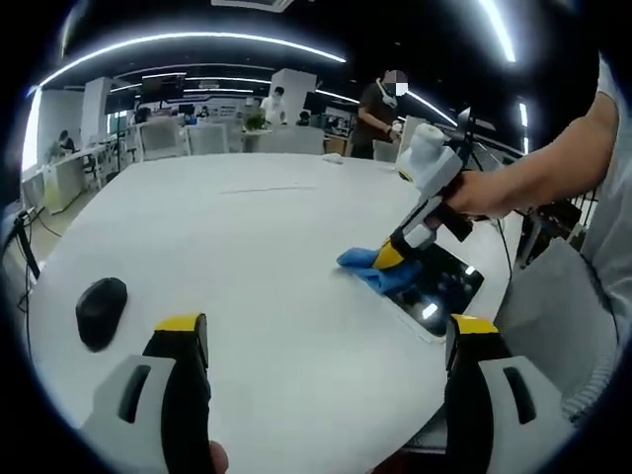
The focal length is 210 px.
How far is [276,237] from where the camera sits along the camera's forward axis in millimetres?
412

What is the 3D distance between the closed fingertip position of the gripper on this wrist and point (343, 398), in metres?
0.113

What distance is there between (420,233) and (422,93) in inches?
191.24

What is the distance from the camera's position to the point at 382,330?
0.242 m

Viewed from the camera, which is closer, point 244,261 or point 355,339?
point 355,339

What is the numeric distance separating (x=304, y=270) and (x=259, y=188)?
461mm

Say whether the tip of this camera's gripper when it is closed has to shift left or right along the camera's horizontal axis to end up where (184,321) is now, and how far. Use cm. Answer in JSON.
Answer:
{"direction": "left", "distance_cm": 6.8}

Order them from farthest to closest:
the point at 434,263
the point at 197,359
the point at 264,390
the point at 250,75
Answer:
the point at 250,75
the point at 434,263
the point at 264,390
the point at 197,359

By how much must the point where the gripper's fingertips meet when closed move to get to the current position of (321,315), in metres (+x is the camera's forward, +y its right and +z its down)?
(0.130, -0.004, 0.051)

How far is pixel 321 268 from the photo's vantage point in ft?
1.137

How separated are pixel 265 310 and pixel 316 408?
0.138 meters

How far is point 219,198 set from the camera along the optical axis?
559 mm

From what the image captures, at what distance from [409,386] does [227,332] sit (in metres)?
0.212

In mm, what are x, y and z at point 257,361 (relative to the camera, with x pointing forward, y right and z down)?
(180, -72, 131)

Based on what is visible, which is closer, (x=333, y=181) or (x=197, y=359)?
(x=197, y=359)

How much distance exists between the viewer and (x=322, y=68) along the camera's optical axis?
3.424 metres

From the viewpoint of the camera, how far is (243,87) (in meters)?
3.532

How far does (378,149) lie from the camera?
160.4cm

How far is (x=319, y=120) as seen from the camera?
124.80 inches

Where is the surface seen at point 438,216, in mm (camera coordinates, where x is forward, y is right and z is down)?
(236, 141, -24)

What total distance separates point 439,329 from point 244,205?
529mm

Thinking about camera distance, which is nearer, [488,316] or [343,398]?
[343,398]

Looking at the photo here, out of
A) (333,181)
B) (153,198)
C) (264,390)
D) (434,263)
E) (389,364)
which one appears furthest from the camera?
(333,181)

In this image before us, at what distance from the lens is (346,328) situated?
9.48 inches

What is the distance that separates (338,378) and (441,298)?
0.736 feet

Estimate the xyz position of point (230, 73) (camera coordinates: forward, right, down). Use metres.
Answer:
(3.200, -2.101, -3.542)

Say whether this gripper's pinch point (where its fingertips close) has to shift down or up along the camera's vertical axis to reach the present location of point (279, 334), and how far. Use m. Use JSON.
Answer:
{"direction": "down", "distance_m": 0.063}
